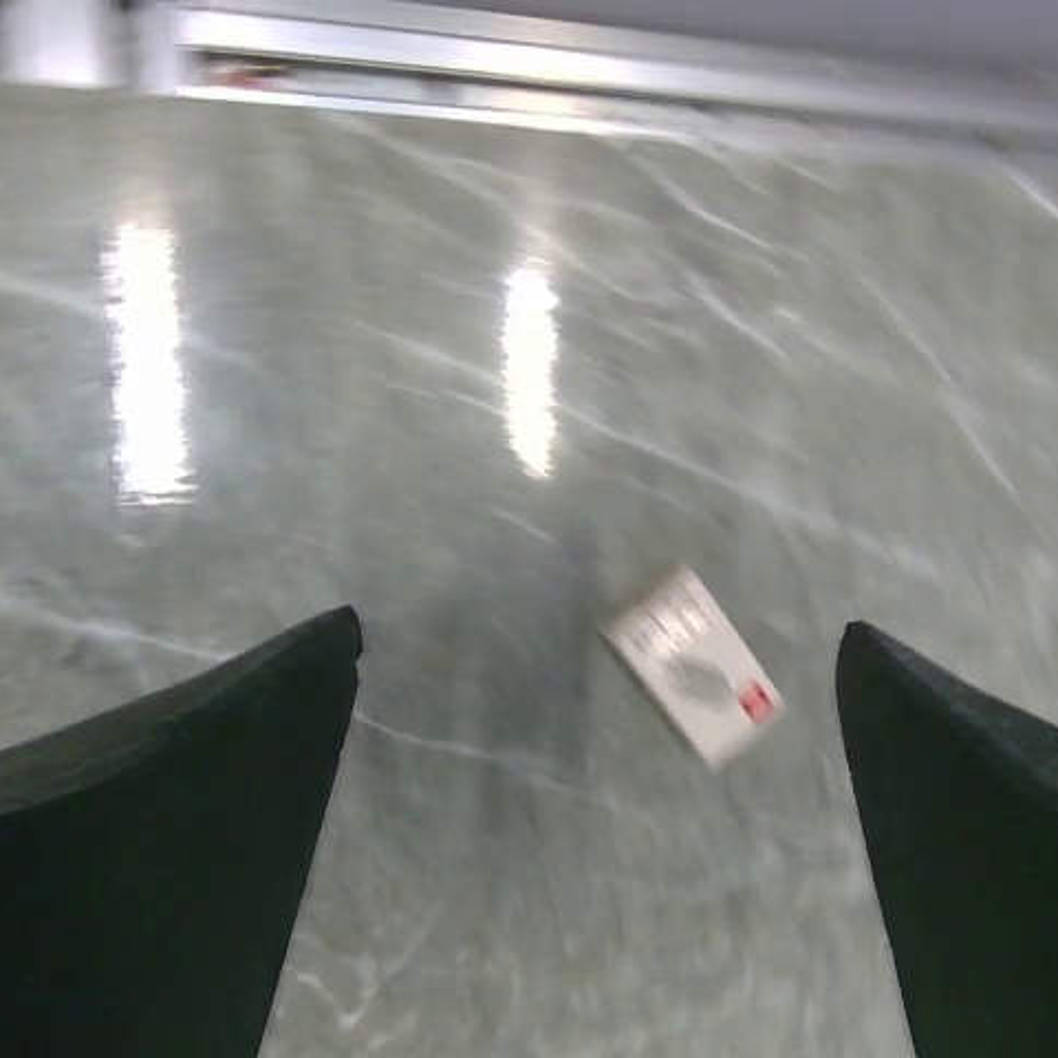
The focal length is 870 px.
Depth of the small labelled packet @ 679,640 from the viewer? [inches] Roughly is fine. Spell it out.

ten inches

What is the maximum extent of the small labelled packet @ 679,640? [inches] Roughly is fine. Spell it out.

two inches

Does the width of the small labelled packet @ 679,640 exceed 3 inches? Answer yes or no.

no

